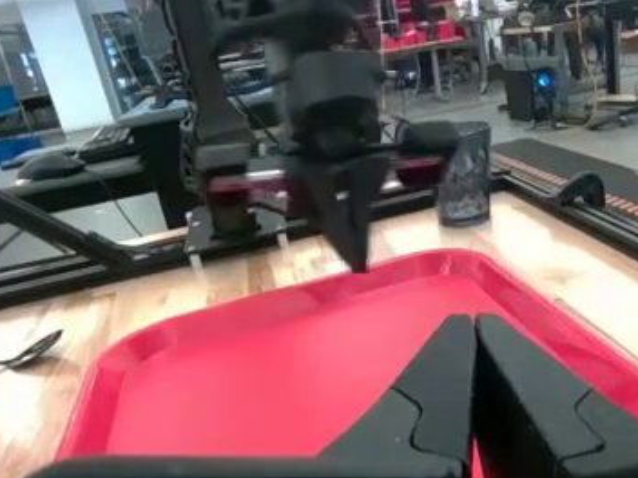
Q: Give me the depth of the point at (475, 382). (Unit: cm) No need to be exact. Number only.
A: 8
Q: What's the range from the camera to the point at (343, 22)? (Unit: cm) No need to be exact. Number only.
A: 39
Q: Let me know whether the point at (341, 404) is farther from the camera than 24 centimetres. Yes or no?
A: yes
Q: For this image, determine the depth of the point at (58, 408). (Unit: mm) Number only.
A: 497
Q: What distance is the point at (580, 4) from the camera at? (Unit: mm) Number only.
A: 4115
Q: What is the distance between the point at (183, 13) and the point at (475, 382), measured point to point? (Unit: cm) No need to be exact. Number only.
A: 65
